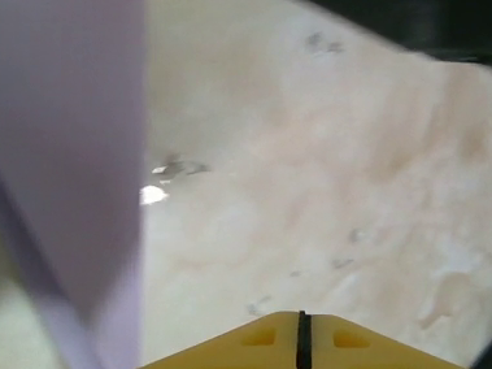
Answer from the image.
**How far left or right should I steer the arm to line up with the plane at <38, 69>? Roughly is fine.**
0.05 meters to the left to line up with the plane at <38, 69>.

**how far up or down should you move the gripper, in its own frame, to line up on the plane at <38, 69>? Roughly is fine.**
Roughly 0.05 meters up.

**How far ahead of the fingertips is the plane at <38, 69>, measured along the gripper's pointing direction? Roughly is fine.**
0.02 meters more.

